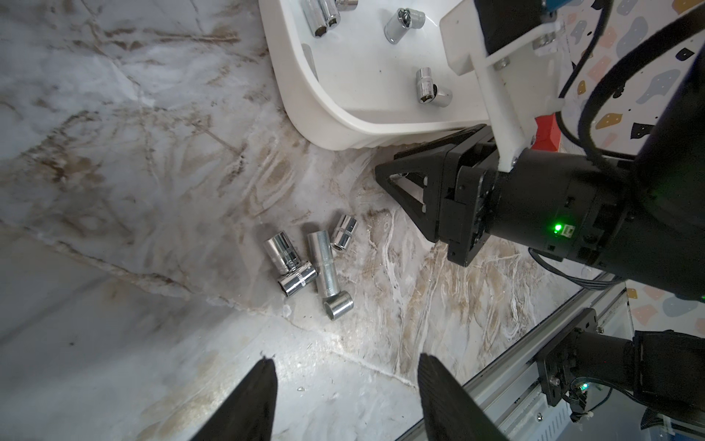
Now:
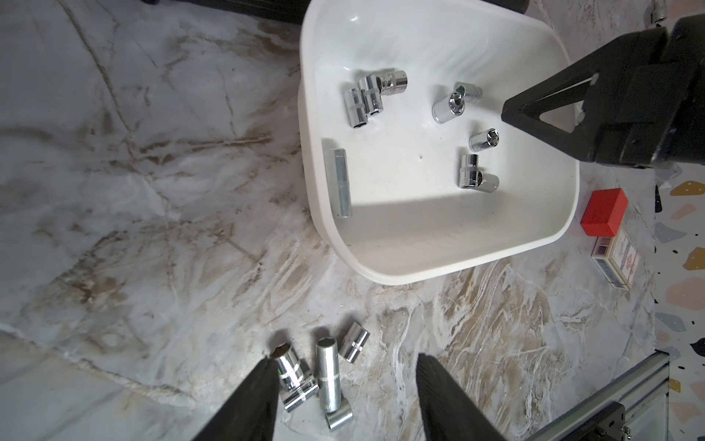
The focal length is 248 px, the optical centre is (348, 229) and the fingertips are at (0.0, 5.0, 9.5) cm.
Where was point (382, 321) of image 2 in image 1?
[368, 220]
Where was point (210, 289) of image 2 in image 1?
[194, 177]
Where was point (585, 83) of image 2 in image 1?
out of view
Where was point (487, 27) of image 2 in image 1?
out of view
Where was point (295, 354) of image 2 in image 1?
[287, 238]
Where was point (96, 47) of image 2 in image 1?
out of view
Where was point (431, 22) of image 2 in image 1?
out of view
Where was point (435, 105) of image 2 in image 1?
[386, 27]
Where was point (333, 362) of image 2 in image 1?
[326, 248]
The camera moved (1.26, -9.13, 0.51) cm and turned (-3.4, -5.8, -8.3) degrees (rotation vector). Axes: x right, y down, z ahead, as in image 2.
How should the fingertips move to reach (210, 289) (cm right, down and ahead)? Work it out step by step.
Match in image 1: (194, 177)
Lens distortion: small
Without the rotation = (194, 177) rotated by (3.4, 5.8, 8.3) degrees = (234, 145)
Parallax in y = 145 − 289 = -144 px
Pixels from centre = 145 − 229 = -84 px
Depth = (focal length × move down − pixels from centre × move ahead) ÷ parallax = (248 × (-9.13) − (-84) × 0.51) ÷ (-144) = (-2264.24 − (-42.84)) ÷ (-144) = -2221.4 ÷ (-144) = 15.4 cm
Right of the camera ≈ -8.5 cm
Down from the camera ≈ 3.5 cm
From the fingertips = (right, down, depth) − fingertips = (-8.5, 3.5, 15.4) − (0.0, 5.0, 9.5) = (-8.5, -1.5, 5.9) cm
Would closing now pinch that exact spot? no
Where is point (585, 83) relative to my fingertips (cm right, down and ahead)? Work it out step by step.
Match in image 1: out of view, so can't triangulate
Depth ≈ 17.0 cm
Right of the camera ≈ 16.3 cm
Down from the camera ≈ -9.4 cm
From the fingertips = (right, down, depth) − fingertips = (16.3, -9.4, 17.0) − (0.0, 5.0, 9.5) = (16.3, -14.4, 7.5) cm
Would closing now pinch that exact spot? no
